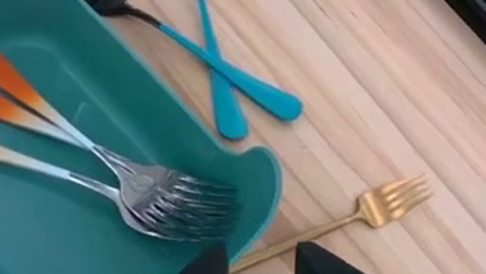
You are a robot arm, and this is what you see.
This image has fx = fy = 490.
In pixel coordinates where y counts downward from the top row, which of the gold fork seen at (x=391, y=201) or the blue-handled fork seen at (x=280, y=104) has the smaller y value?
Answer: the blue-handled fork
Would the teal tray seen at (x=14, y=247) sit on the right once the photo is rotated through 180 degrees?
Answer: yes
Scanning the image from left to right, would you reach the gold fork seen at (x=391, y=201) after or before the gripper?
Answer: after
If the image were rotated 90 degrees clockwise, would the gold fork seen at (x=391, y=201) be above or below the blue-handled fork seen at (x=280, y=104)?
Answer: below
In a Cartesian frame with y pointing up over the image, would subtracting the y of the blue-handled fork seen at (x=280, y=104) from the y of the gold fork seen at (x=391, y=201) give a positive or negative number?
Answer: negative
